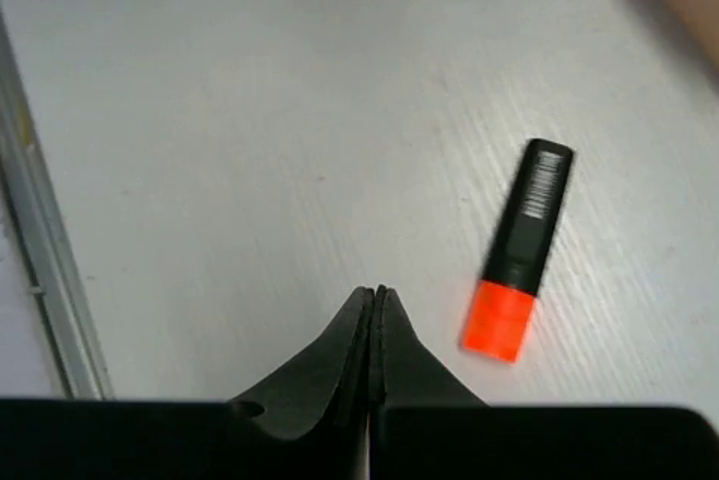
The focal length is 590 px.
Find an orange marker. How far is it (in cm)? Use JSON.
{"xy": [506, 297], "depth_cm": 26.8}
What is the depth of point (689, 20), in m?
0.28
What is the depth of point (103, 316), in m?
0.30
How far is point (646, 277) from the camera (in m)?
0.28
